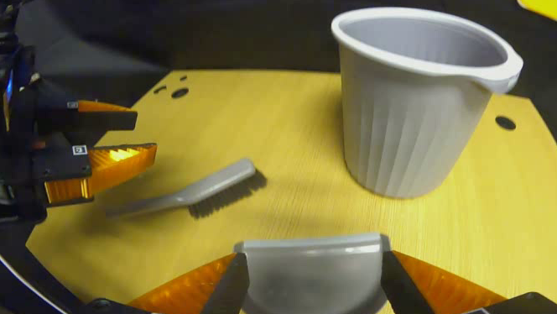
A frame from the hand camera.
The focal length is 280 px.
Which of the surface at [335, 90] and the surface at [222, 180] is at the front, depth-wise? The surface at [222, 180]
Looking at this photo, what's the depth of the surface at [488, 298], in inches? ~2.8 inches
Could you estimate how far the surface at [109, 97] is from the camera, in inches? ~32.5 inches
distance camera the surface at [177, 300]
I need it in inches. ~3.8 inches
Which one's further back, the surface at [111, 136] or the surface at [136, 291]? The surface at [111, 136]
